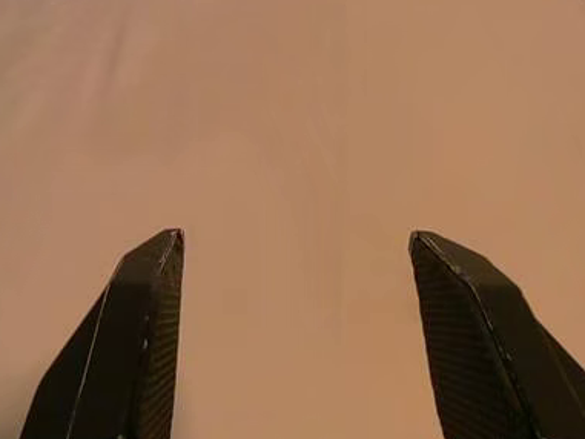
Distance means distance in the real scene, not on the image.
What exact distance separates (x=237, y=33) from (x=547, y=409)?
0.517 meters

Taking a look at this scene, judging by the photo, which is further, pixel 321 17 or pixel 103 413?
pixel 321 17

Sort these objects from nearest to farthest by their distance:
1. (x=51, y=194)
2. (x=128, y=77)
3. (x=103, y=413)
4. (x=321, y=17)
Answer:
(x=103, y=413) → (x=51, y=194) → (x=128, y=77) → (x=321, y=17)

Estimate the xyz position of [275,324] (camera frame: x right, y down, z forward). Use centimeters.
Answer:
(-1.2, 6.5, 39.8)

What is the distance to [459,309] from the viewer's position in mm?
91

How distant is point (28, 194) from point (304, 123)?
21.6 cm

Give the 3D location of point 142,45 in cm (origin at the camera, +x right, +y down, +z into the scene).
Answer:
(-13.0, -15.0, 51.8)

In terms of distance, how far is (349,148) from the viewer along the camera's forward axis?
1.619 feet

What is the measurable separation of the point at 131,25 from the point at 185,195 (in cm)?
19.1

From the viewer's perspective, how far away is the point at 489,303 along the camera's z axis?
0.287ft

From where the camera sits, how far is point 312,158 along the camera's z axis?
1.574 feet

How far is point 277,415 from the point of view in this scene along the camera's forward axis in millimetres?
370

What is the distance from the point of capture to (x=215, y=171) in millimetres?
455

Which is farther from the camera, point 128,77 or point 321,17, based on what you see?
point 321,17

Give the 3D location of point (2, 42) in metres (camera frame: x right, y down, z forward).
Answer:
(-0.243, -0.148, 0.496)

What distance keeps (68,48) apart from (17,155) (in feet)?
0.392

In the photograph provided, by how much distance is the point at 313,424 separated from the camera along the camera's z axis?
37.1cm

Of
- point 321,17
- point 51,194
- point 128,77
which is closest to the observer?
point 51,194

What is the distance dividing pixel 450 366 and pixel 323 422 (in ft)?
0.964

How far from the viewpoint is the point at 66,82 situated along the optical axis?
48.1cm

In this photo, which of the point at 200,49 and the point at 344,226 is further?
the point at 200,49

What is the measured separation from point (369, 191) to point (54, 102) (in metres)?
0.251

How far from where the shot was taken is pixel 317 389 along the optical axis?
1.253 ft
